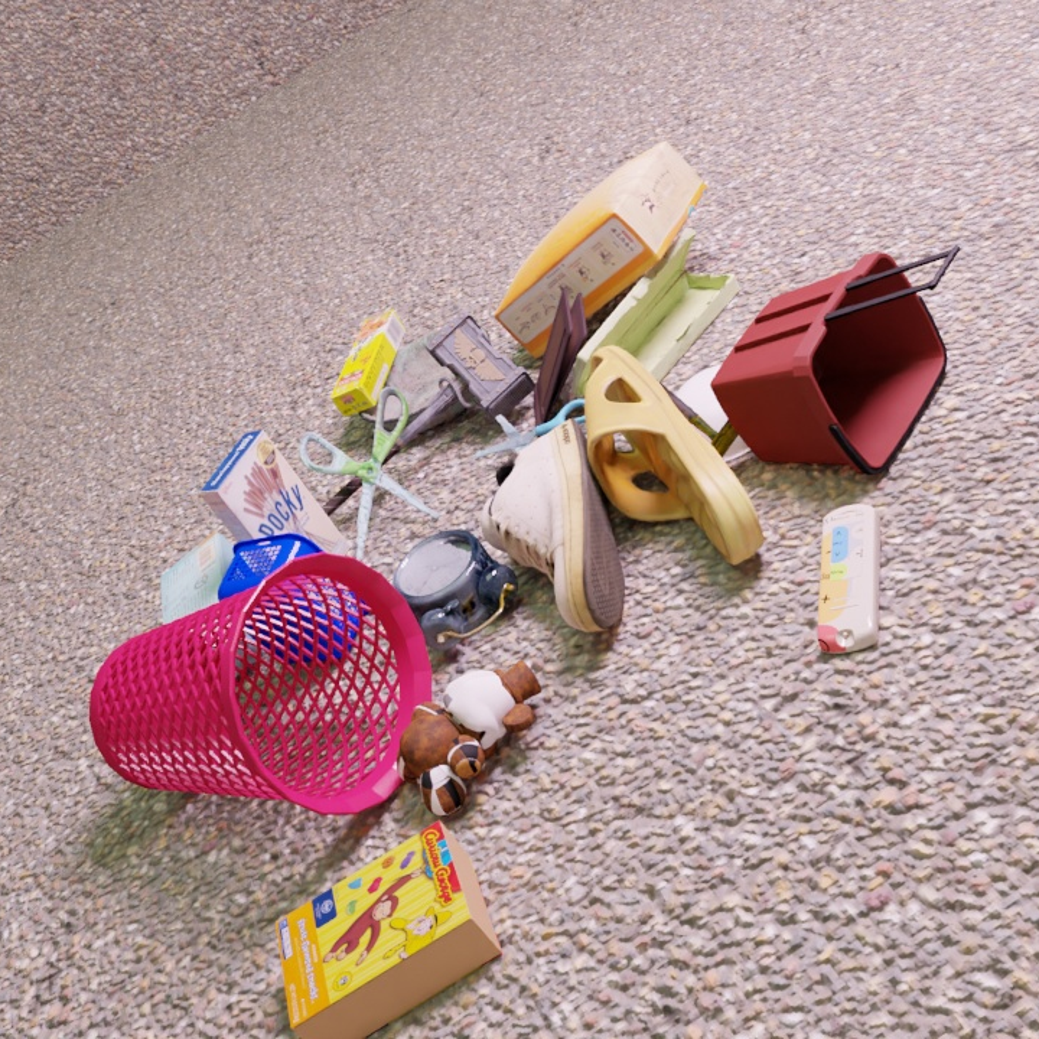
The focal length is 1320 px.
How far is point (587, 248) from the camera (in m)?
1.255
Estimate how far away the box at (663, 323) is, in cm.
123.7
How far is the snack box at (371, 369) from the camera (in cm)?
140.3
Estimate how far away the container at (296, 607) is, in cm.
111.4
